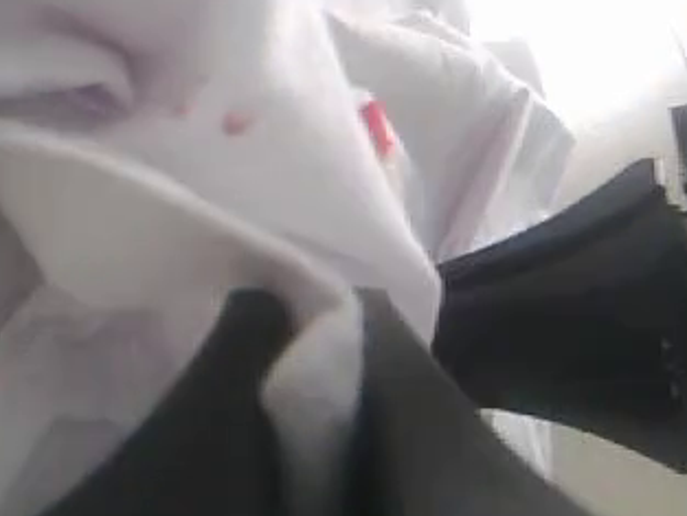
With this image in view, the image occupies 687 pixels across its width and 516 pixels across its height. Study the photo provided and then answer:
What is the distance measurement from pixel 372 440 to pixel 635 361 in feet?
0.49

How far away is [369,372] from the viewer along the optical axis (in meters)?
0.09

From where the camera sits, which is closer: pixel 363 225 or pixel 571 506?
pixel 571 506

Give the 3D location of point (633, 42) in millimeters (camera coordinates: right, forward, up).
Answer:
(157, 578, 116)

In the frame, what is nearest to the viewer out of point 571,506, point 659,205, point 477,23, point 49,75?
point 571,506

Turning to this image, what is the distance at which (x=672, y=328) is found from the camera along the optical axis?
0.22 meters

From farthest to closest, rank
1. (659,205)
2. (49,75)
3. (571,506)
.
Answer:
(659,205)
(49,75)
(571,506)

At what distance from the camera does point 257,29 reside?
170mm

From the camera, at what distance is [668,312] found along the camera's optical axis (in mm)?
218

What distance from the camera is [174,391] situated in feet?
0.30

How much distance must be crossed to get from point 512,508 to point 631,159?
477mm

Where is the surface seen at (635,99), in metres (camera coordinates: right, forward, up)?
(0.151, 0.556, 0.082)

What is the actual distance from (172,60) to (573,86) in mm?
350

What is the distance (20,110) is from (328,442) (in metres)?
0.10

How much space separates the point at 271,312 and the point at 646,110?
49.7 centimetres

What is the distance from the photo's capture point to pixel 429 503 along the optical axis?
73 millimetres

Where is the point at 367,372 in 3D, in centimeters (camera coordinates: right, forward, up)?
(0.2, 9.4, -1.0)

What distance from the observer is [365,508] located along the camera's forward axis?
73mm

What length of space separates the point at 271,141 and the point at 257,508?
0.335ft

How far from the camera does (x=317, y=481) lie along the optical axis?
0.10 metres

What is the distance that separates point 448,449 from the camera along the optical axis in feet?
0.27

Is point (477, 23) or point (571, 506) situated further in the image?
point (477, 23)

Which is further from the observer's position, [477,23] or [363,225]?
[477,23]
